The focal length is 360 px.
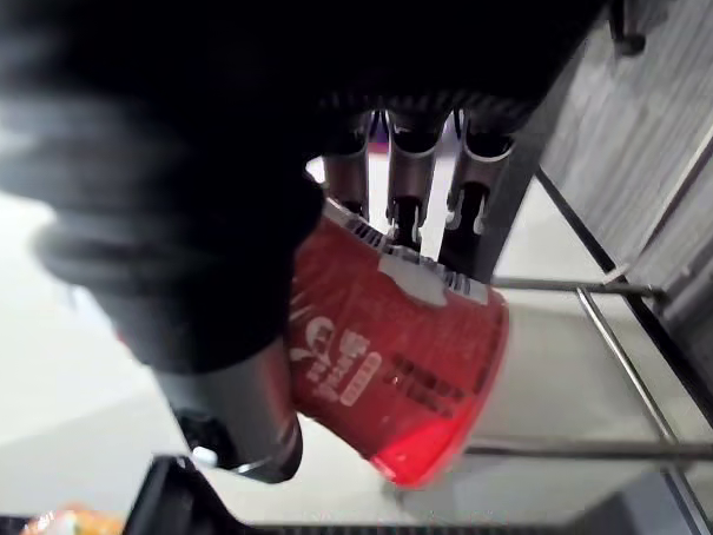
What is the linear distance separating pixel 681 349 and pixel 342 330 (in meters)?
1.087

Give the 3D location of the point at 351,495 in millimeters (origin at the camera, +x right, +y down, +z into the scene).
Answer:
(-9, 458, 702)

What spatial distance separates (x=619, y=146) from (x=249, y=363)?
4.252 ft

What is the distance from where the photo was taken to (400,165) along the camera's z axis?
0.144m

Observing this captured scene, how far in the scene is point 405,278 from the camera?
0.093m

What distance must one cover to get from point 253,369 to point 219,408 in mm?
10

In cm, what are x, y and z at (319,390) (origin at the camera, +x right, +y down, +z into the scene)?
(-0.9, 2.9, 8.3)

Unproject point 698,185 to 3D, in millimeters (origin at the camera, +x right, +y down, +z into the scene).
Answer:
(768, -184, 816)

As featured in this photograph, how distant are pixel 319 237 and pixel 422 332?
0.035 metres

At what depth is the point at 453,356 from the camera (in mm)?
85

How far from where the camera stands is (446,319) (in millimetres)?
89

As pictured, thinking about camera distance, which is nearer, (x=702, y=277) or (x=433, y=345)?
(x=433, y=345)

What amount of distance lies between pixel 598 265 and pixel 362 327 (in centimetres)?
123.0

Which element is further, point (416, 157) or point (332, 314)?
point (416, 157)

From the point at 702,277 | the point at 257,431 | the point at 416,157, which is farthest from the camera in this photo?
the point at 702,277

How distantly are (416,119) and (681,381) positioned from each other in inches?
40.33

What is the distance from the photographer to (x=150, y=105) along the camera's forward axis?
4.4cm

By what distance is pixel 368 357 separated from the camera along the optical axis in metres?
0.083

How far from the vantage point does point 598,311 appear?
3.075ft

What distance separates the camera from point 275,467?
0.080m

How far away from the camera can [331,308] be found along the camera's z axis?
85 mm

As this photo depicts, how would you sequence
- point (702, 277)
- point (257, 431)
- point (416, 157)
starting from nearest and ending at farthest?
point (257, 431) → point (416, 157) → point (702, 277)

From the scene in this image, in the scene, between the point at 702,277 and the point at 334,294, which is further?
the point at 702,277
